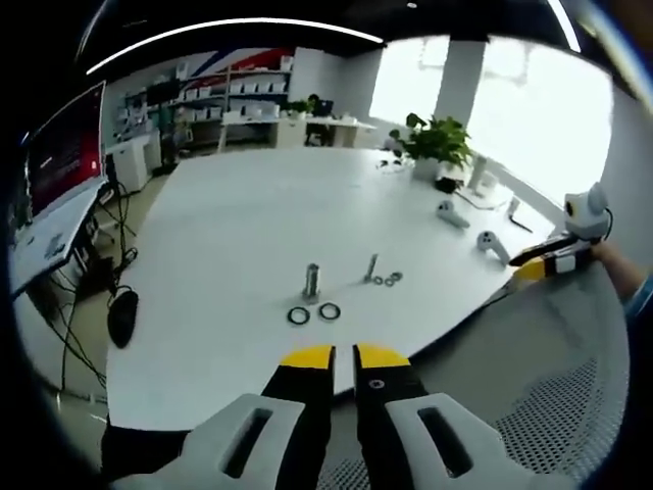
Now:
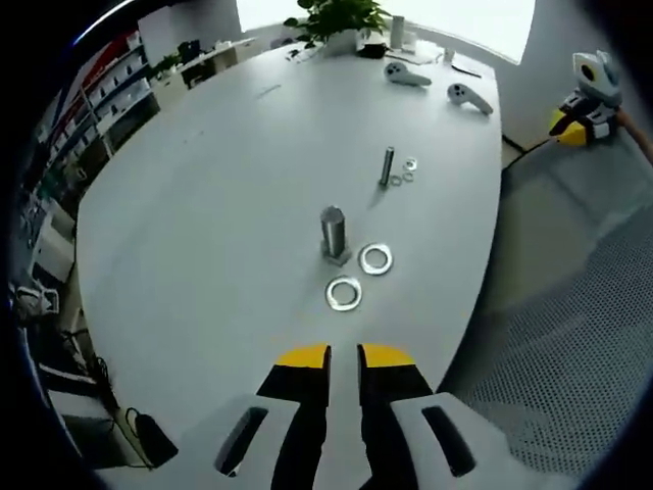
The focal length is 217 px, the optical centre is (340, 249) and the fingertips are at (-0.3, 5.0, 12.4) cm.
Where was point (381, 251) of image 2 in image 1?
[337, 308]
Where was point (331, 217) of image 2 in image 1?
[311, 267]
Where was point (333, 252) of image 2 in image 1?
[307, 293]
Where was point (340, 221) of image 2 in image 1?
[315, 271]
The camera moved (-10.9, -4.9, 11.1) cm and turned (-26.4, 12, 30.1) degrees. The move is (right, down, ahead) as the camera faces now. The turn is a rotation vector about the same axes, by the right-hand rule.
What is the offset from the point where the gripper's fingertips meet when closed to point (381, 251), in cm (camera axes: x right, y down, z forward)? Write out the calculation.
Same point in image 1: (337, 308)
Lens distortion: small
Corrected for the turn = (337, 308) rotated by (26.4, -12, -30.1) degrees = (297, 216)
Shift in x = 297 − 381 = -84 px
Pixels from centre = 297 − 340 = -43 px
Depth = (focal length × move right − pixels from centre × move ahead) ÷ shift = (217 × (-10.9) − (-43) × 11.1) ÷ (-84) = (-2365.3 − (-477.3)) ÷ (-84) = -1888 ÷ (-84) = 22.5 cm
Right of the camera = (x − centre x) × depth ÷ focal length = (381 − 340) × 22.5 ÷ 217 = 4.3 cm
Down from the camera = (y − centre y) × depth ÷ focal length = (251 − 249) × 22.5 ÷ 217 = 0.2 cm
From the fingertips = (right, down, depth) − fingertips = (4.3, 0.2, 22.5) − (-0.3, 5.0, 12.4) = (4.6, -4.8, 10.1) cm
Between the fingers? no
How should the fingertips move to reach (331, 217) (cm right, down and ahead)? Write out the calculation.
Same point in image 1: (311, 267)
Lens distortion: small
Corrected for the turn = (311, 267) rotated by (26.4, -12, -30.1) degrees = (248, 193)
Shift in x = 248 − 331 = -83 px
Pixels from centre = 248 − 340 = -92 px
Depth = (focal length × move right − pixels from centre × move ahead) ÷ shift = (217 × (-10.9) − (-92) × 11.1) ÷ (-83) = (-2365.3 − (-1021.2)) ÷ (-83) = -1344.1 ÷ (-83) = 16.2 cm
Right of the camera = (x − centre x) × depth ÷ focal length = (331 − 340) × 16.2 ÷ 217 = -0.7 cm
Down from the camera = (y − centre y) × depth ÷ focal length = (217 − 249) × 16.2 ÷ 217 = -2.4 cm
From the fingertips = (right, down, depth) − fingertips = (-0.7, -2.4, 16.2) − (-0.3, 5.0, 12.4) = (-0.4, -7.4, 3.8) cm
Between the fingers? no
